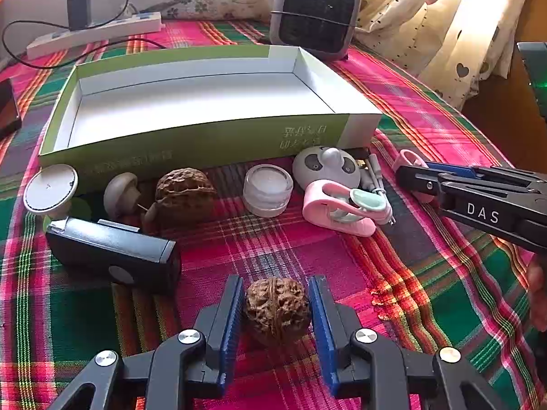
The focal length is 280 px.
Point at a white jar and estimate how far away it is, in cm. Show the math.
Location: (268, 190)
Edge pixels: (262, 216), (272, 164)
Apparent size = √((272 - 262)² + (216 - 164)²) = 53 px
Physical size ≈ 3.1 cm
Distance = focal length × physical size / apparent size = 280 × 3.1 / 53 = 16.4 cm
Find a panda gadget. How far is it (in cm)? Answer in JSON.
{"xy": [326, 167], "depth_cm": 17.0}
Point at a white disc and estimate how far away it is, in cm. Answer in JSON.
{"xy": [49, 190], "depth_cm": 10.6}
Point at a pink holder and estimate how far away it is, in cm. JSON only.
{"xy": [339, 210], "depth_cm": 15.0}
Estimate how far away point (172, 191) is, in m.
0.13
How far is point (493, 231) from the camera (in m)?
0.10
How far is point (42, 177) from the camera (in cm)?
10.9
